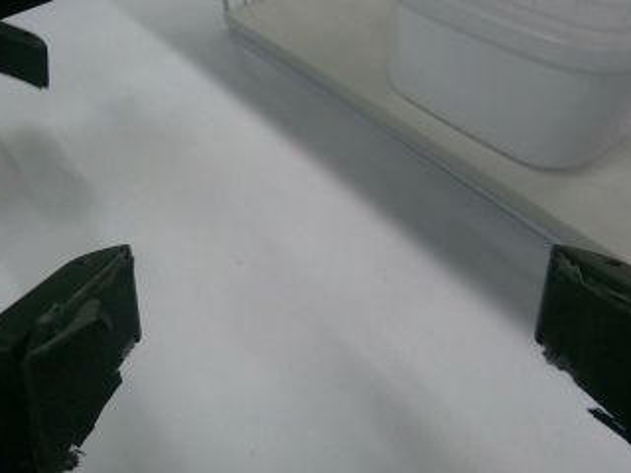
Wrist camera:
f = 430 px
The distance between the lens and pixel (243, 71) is 29.2 cm.
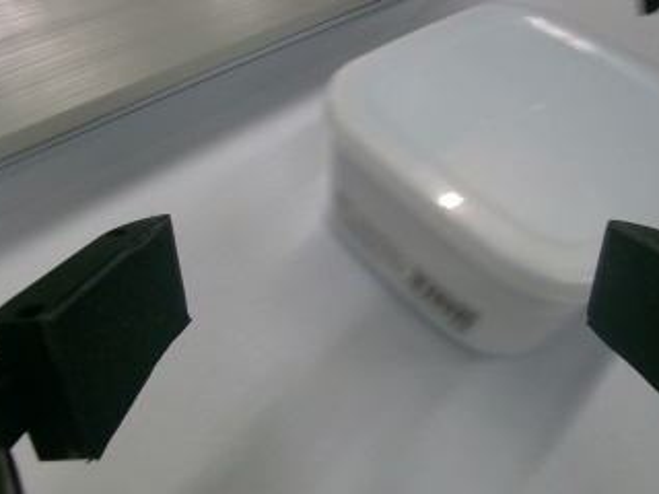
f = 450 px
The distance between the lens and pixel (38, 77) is 21.4 cm.
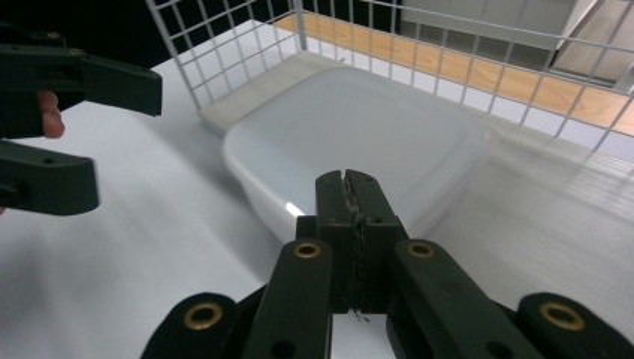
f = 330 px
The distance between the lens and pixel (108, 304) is 21.5 cm.
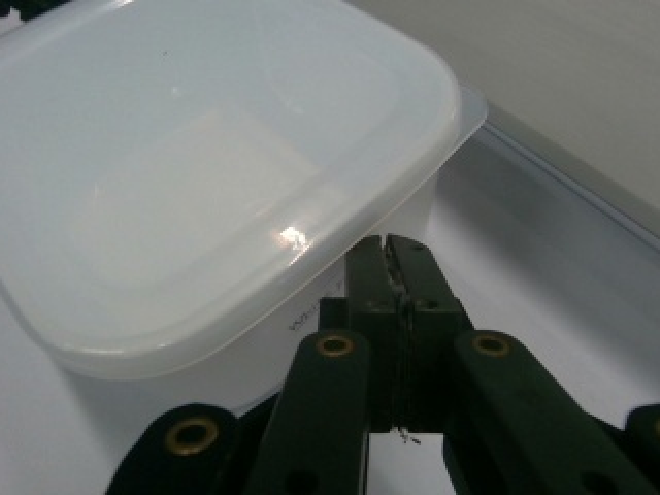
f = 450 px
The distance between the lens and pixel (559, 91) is 16.6 cm.
